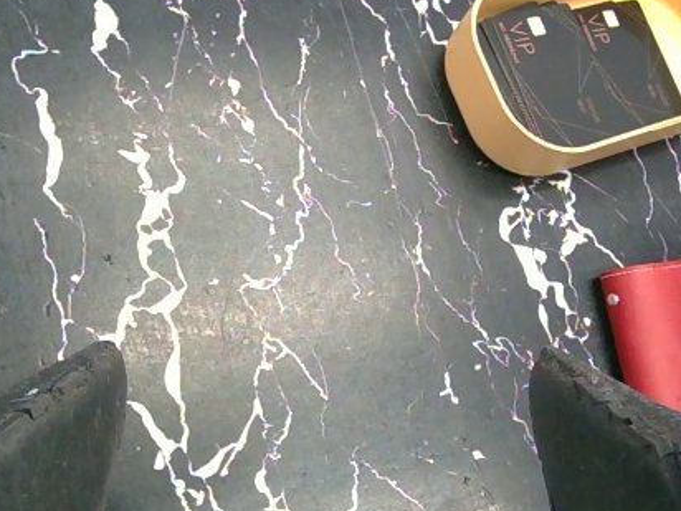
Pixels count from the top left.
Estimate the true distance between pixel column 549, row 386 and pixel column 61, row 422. 3 in.
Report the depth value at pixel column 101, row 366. 5 in.
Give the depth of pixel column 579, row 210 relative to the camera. 16 in.
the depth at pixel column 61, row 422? 4 in.
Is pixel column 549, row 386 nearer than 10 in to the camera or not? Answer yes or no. Yes.
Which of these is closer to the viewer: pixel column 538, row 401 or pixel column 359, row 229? Pixel column 538, row 401.
